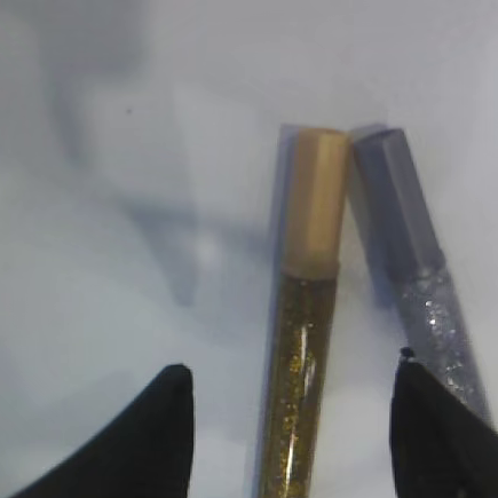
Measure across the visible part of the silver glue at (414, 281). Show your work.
Actual size ≈ 1.3 cm
Opposite edges: (393, 288), (448, 271)
Apparent size = √((448 − 393)² + (288 − 271)²) = 58 px
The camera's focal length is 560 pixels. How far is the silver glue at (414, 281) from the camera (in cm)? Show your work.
Depth = focal length × actual size / apparent size = 560 × 1.3 / 58 = 12.6 cm
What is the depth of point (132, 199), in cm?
13.3
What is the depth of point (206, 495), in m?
0.160
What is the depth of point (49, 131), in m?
0.128
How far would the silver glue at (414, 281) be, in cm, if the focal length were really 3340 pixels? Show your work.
Depth = focal length × actual size / apparent size = 3340 × 1.3 / 58 = 74.9 cm
